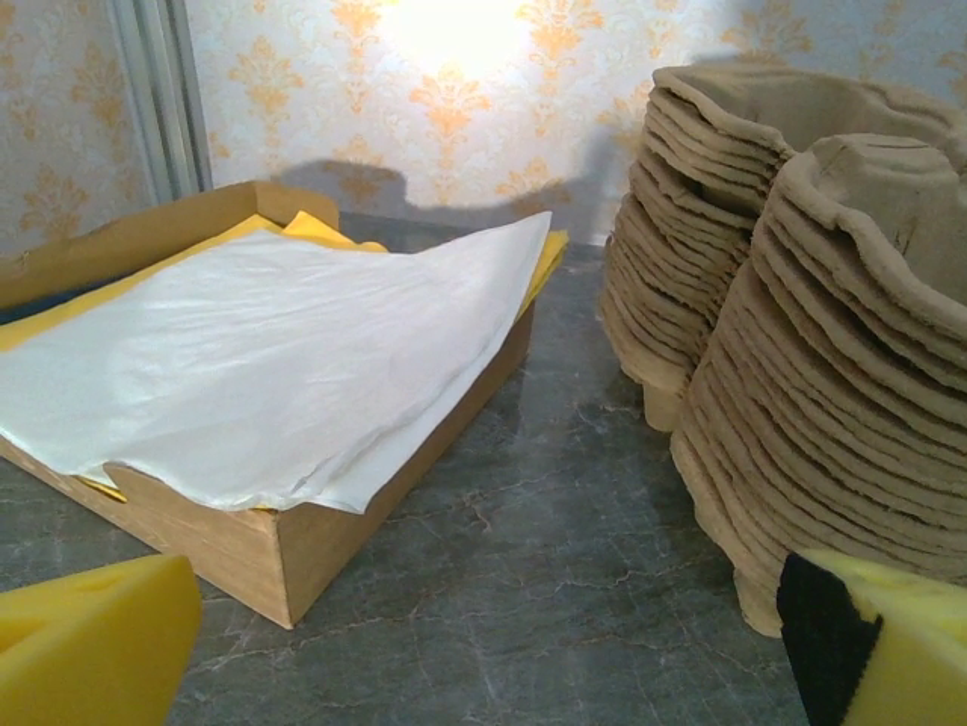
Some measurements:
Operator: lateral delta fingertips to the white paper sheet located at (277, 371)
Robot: Close to 78 millimeters to the left.
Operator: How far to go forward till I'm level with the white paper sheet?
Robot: Something like 130 millimeters.
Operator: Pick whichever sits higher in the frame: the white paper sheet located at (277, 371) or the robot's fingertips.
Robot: In the frame, the white paper sheet located at (277, 371) appears higher than the robot's fingertips.
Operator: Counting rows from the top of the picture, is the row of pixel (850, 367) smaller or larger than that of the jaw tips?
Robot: The row number is smaller for pixel (850, 367).
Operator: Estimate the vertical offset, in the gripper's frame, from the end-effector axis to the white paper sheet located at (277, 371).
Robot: It's 28 millimeters down.
